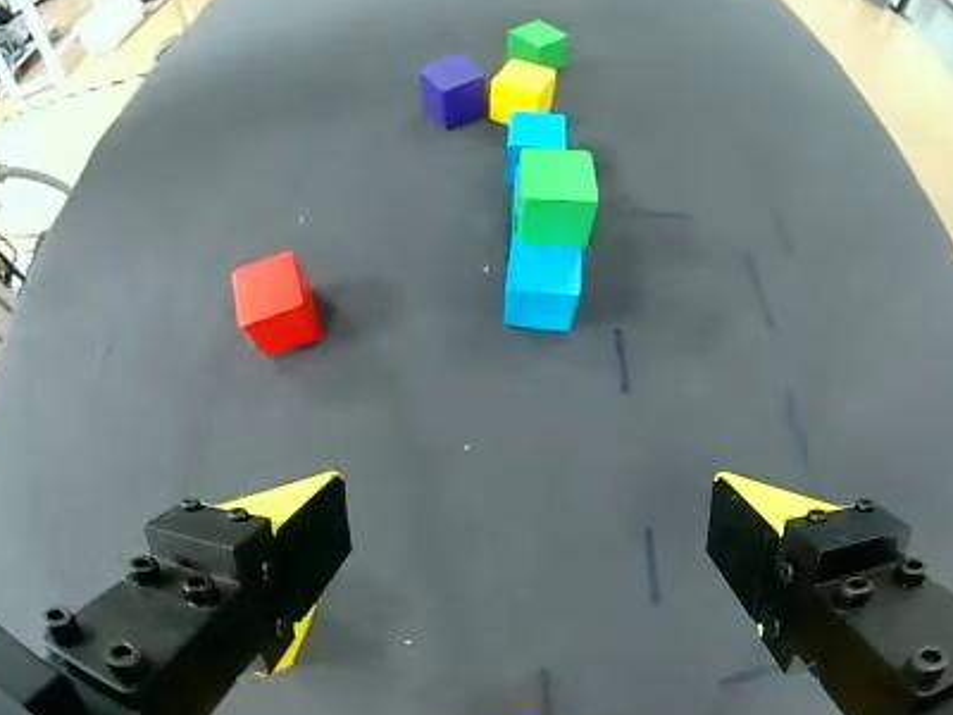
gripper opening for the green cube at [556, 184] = 3.1 centimeters
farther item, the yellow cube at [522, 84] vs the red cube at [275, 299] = the yellow cube
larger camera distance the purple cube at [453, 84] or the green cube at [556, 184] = the purple cube
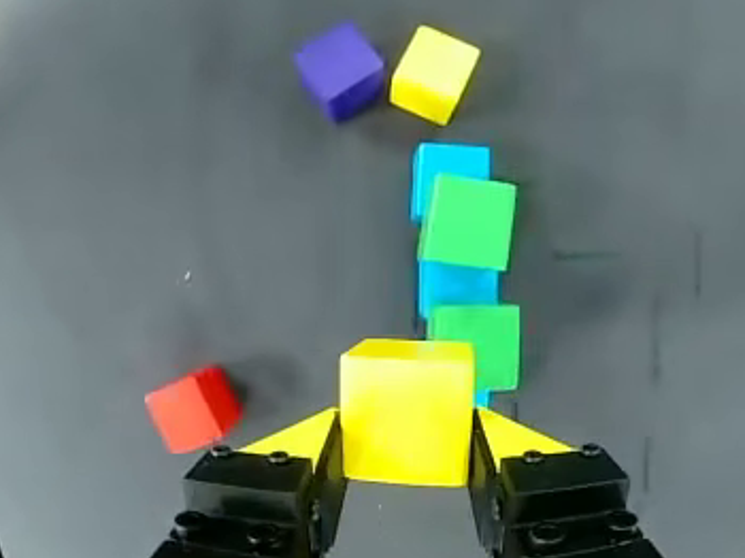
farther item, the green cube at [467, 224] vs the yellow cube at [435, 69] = the yellow cube
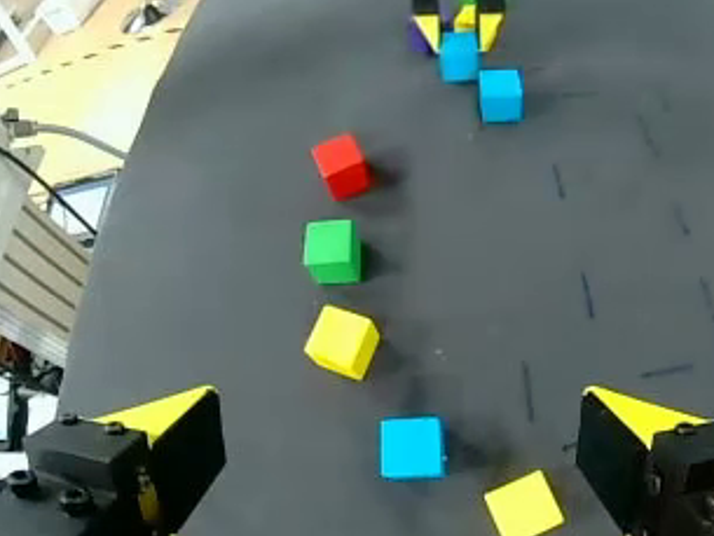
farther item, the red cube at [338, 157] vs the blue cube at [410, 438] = the red cube
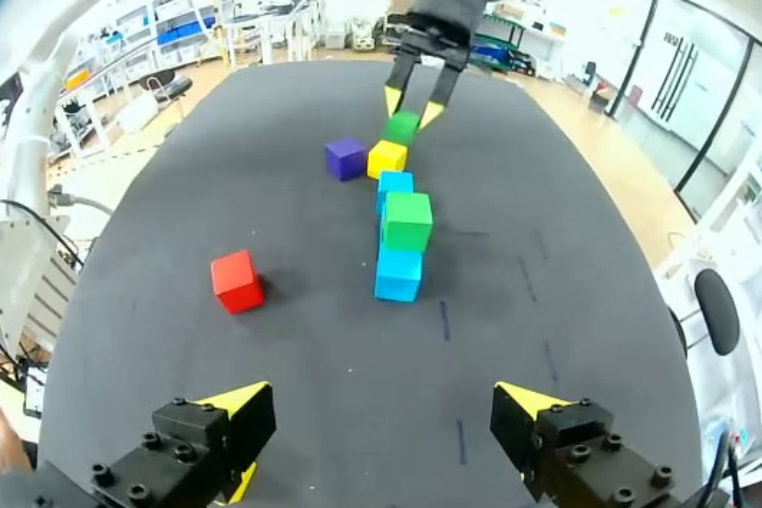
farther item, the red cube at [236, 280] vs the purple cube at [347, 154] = the purple cube
